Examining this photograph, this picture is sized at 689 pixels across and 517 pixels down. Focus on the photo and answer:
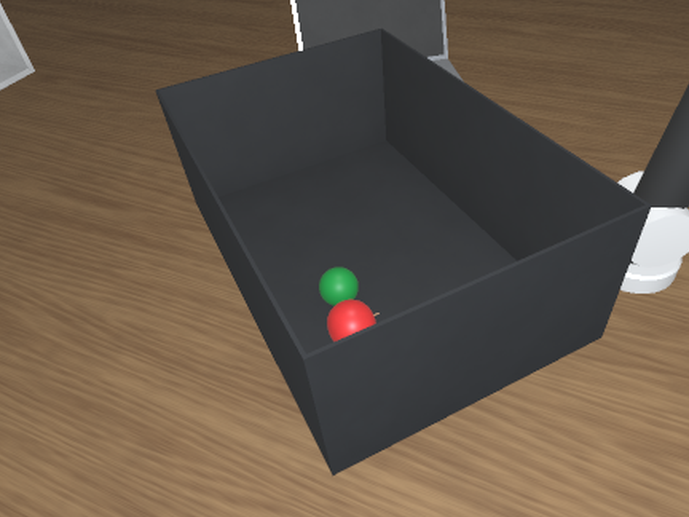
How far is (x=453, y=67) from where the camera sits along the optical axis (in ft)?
4.334

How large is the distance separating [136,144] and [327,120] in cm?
44.9

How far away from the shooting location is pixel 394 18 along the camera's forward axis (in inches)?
52.00

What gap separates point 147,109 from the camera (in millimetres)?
1331

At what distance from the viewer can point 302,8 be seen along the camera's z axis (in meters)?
1.296

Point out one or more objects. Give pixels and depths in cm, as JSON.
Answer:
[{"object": "ball", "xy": [338, 286], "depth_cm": 76.4}]

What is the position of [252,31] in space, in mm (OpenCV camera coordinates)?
(-261, -649, 1635)

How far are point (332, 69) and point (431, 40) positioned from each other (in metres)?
0.467

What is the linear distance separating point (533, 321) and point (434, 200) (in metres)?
0.404

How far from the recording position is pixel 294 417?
0.675 m

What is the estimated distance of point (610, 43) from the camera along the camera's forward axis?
1.369 metres

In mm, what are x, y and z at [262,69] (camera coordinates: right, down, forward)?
(-134, -309, 932)

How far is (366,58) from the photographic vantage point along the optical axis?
100.2cm

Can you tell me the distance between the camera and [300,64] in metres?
0.956
